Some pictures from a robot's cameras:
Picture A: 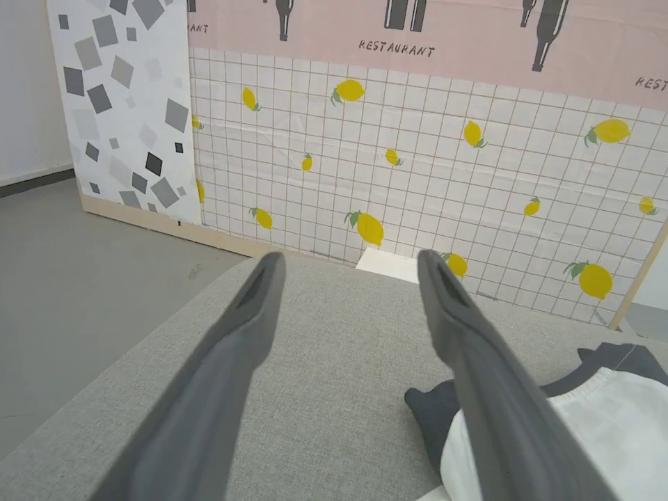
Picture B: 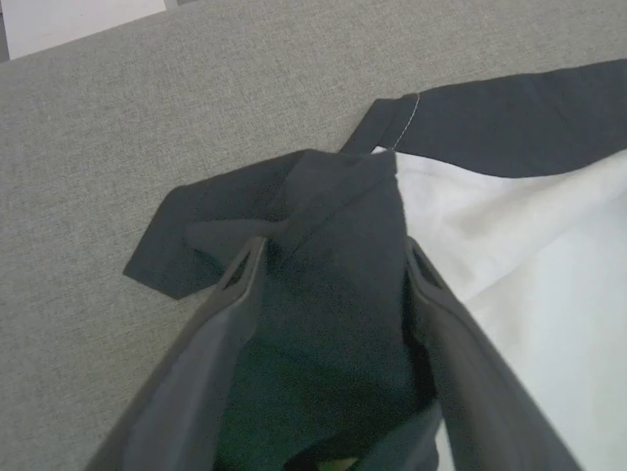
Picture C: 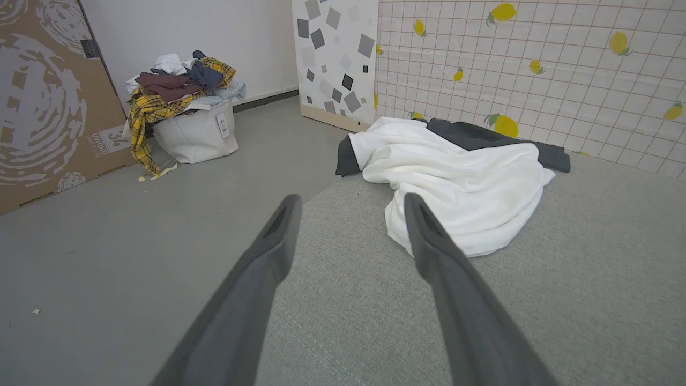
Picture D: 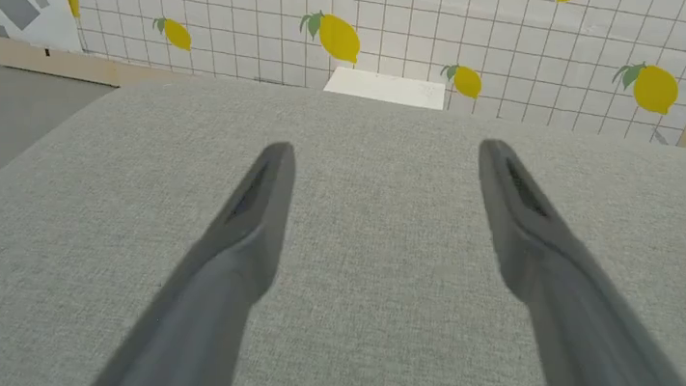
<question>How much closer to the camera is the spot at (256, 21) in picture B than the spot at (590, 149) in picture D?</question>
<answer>17.8 cm</answer>
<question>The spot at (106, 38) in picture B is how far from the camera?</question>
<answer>18.1 cm</answer>
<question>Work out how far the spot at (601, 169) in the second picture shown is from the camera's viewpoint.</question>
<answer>15.9 cm</answer>
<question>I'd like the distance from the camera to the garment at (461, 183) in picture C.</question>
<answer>31.0 cm</answer>
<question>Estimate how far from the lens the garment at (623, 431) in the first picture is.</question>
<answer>22.0 cm</answer>
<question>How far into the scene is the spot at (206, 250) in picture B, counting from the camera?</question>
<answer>14.6 cm</answer>
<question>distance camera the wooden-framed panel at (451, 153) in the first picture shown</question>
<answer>81.9 cm</answer>
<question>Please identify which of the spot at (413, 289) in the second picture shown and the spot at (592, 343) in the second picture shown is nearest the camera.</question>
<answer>the spot at (413, 289) in the second picture shown</answer>
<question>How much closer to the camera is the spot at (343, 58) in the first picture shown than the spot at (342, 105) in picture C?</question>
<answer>59.8 cm</answer>
